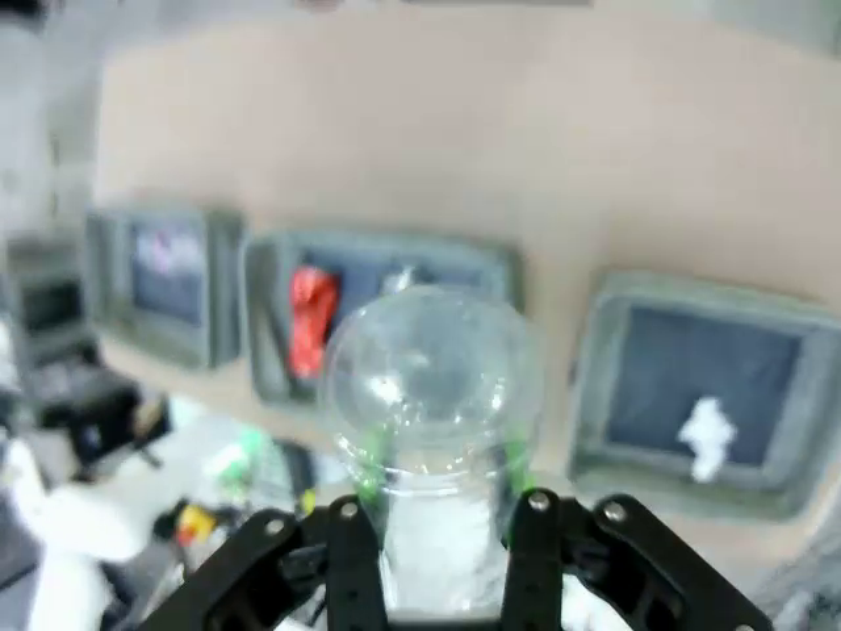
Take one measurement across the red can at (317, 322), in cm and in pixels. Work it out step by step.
Physical size: about 4.6 cm
Opposite edges: (292, 321), (332, 323)
Size in the image = sqrt((332 - 292)^2 + (323 - 321)^2) = 40 px
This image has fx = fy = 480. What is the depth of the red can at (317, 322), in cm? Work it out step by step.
Depth = focal length * physical size / size in the image = 480 * 4.6 / 40 = 55.2 cm
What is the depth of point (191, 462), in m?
0.79
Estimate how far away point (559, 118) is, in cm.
43.3
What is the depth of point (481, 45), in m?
0.44
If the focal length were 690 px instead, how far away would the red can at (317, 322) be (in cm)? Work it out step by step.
Depth = focal length * physical size / size in the image = 690 * 4.6 / 40 = 79.3 cm
